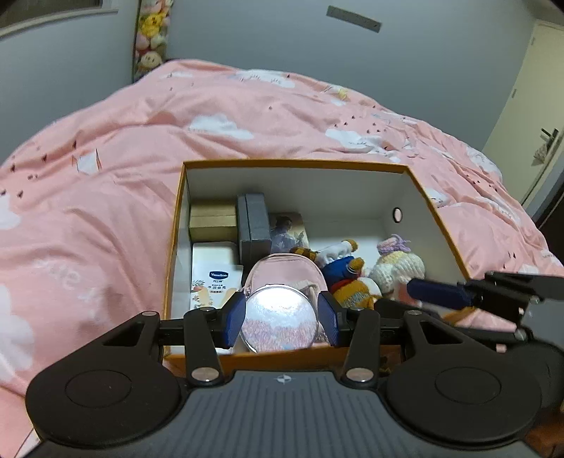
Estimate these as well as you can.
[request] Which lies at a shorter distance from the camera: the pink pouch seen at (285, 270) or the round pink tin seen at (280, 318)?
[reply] The round pink tin
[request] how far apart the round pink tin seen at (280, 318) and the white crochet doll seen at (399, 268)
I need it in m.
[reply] 0.14 meters
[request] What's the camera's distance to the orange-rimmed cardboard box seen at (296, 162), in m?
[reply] 0.30 meters
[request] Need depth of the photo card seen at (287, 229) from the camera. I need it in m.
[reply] 0.35 meters
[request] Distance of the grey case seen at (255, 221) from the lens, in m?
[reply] 0.29 meters
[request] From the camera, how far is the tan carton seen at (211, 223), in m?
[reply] 0.30 meters
